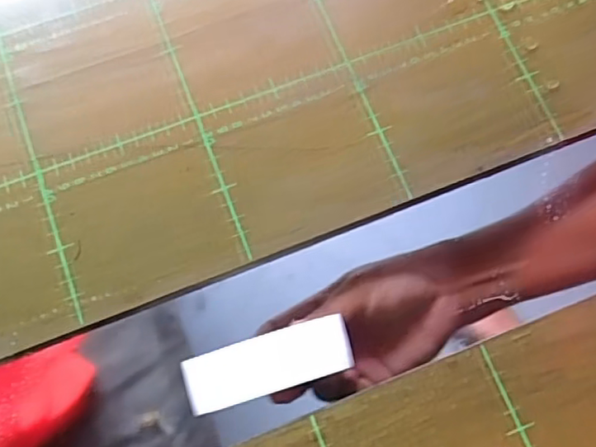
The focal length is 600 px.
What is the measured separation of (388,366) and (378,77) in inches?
7.36

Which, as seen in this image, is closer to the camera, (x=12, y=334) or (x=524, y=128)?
(x=12, y=334)

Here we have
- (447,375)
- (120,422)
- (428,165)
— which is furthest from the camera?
(120,422)

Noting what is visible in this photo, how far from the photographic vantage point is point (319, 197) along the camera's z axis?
0.358 metres

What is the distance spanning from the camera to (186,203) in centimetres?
35.7

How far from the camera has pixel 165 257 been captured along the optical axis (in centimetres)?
34.6

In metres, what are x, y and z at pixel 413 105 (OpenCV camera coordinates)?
(0.073, -0.074, 0.373)

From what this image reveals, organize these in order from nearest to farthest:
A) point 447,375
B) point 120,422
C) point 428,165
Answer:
point 447,375 < point 428,165 < point 120,422

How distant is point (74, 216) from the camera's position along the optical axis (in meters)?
0.354

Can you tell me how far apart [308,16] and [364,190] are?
123 millimetres

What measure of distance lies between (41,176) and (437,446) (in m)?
0.277

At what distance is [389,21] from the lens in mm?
388

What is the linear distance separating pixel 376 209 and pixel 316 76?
0.311ft

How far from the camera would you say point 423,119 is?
37.0 cm

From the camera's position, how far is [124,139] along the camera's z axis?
0.367m

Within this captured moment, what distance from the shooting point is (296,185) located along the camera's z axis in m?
0.360

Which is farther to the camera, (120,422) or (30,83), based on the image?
(120,422)

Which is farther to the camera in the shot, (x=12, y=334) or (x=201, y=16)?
(x=201, y=16)

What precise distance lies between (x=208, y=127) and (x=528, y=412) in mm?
247

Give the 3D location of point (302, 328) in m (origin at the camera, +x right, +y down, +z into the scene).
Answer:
(0.003, 0.060, 0.341)

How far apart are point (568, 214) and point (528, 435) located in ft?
0.487

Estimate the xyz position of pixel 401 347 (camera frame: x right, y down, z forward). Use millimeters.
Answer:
(68, 81, 389)

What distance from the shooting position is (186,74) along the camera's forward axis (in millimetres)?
379
